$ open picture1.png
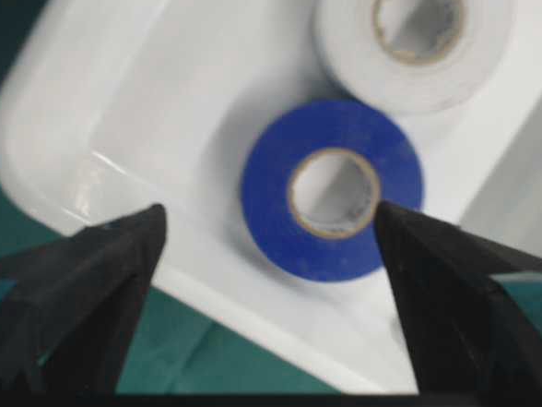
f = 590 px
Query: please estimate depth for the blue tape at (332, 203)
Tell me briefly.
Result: Roughly 26.3cm.
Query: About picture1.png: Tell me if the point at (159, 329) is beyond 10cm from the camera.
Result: Yes
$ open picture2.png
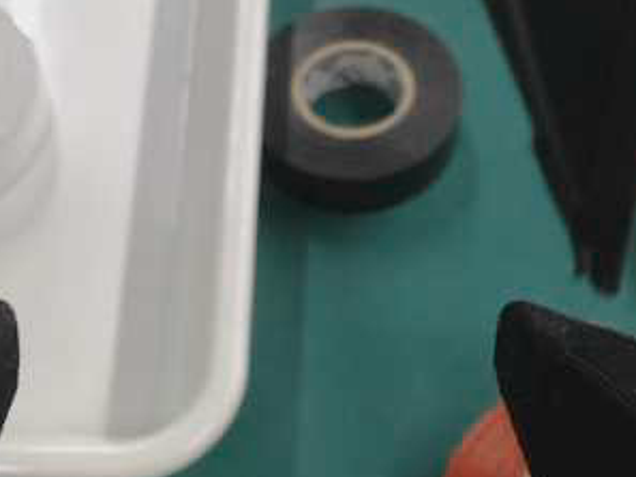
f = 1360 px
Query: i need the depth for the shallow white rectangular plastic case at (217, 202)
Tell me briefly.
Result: I'd estimate 36.9cm.
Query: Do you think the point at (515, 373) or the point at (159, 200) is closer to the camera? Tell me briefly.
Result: The point at (515, 373), by the look of it.
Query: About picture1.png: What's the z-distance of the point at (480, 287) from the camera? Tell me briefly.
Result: 10.1cm from the camera.
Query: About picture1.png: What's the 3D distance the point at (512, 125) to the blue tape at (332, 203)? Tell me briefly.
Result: About 8.8cm, straight-line.
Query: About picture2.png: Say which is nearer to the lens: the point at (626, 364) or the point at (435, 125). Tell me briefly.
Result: That's the point at (626, 364).
